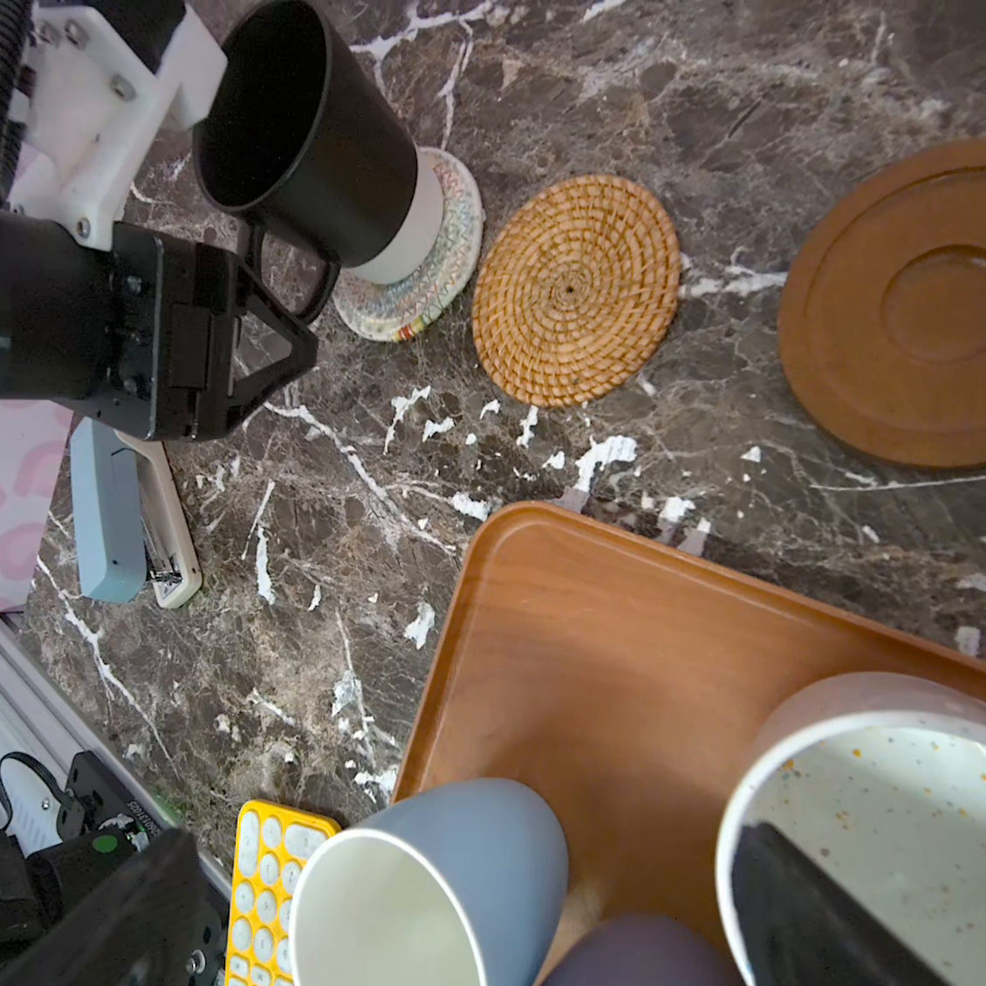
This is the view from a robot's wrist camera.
Q: Nearer to the end effector: the speckled white mug near (974, 872) or the rattan coaster near (571, 291)?
A: the speckled white mug
Q: how much do i slide the jaws over and up or down so they're lined up on the cream woven coaster near (437, 262)
Give it in centimeters.
A: left by 1.5 centimetres, then up by 6.4 centimetres
Q: Horizontally speaking, is the tray near (579, 651) right of the tool tip?
A: yes
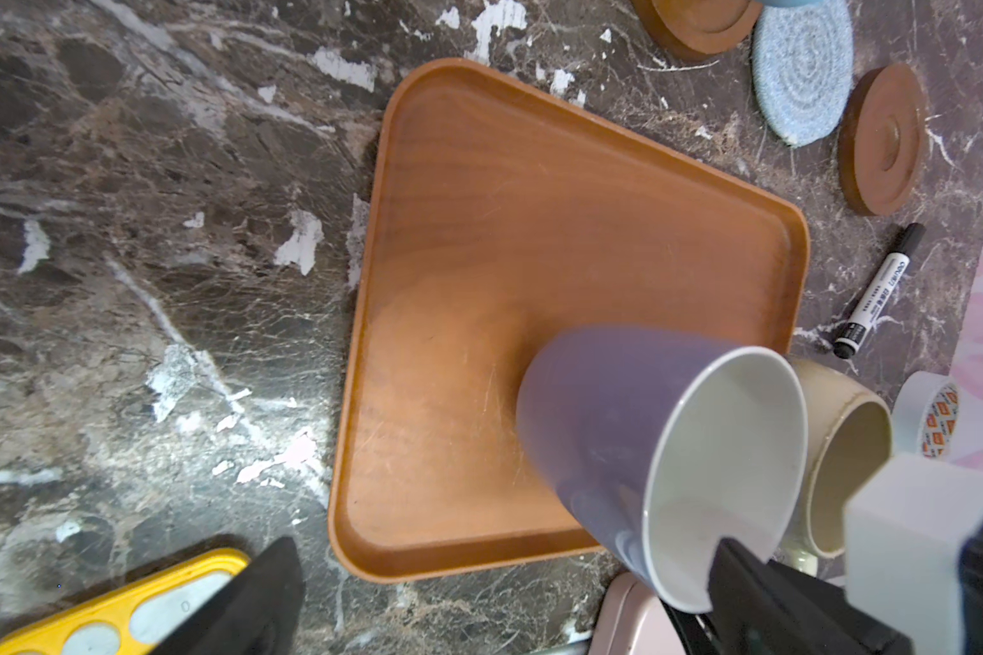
Q: Nearer to the end effector: the lavender cup near (620, 441) or the beige cup near (847, 453)?
A: the lavender cup
